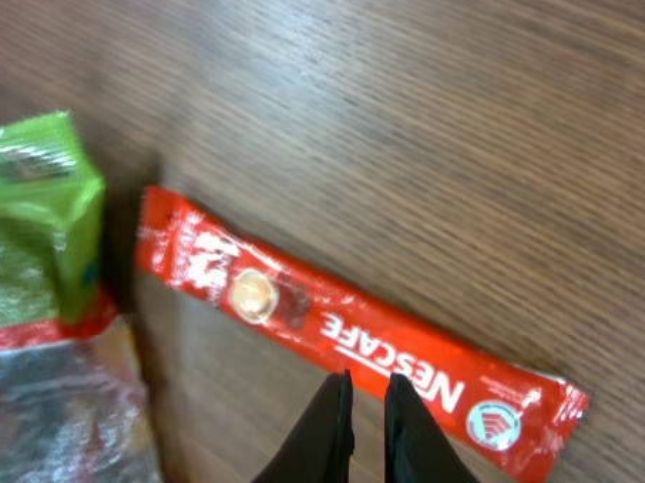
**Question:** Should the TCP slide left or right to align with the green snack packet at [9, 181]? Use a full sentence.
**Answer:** With the gripper as reference, the green snack packet at [9, 181] sits to the left.

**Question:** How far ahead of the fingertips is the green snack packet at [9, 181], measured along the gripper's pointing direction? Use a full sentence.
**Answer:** The green snack packet at [9, 181] lies ahead of the gripper tips, along the gripper axis, by 0.079 metres.

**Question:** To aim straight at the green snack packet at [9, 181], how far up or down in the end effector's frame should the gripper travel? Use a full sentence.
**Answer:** To line the gripper up with the green snack packet at [9, 181] in its own frame, it must move 0.019 metres up.

